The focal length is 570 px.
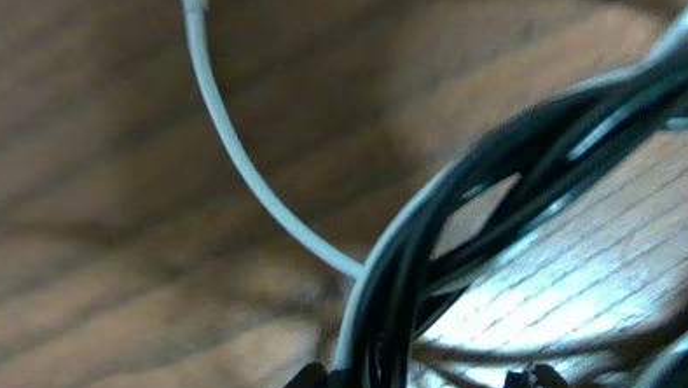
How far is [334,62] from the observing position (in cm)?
11.9

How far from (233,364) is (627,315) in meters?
0.09

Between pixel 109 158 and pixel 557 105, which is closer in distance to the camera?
pixel 557 105

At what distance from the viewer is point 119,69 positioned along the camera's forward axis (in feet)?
0.41

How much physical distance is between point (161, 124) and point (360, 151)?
4.2 cm

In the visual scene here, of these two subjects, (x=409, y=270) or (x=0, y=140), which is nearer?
(x=409, y=270)

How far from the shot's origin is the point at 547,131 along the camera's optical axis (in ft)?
0.34

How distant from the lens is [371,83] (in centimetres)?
11.9

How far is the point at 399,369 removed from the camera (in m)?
0.11

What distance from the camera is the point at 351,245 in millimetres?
126

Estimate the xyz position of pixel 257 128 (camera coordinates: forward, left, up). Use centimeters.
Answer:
(12.3, 1.7, 1.4)

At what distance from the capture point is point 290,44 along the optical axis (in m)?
0.12

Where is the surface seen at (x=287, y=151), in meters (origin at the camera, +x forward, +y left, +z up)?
(0.123, 0.011, 0.009)

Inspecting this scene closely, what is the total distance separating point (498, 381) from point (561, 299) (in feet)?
0.08

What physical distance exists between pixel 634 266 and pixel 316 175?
0.07 m

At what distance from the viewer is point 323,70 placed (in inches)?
4.71

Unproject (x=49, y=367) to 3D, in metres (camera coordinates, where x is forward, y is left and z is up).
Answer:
(0.137, 0.065, -0.039)

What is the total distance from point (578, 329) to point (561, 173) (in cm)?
4.5

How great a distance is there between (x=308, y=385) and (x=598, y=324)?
7.5 cm

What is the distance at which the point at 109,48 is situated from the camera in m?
0.12
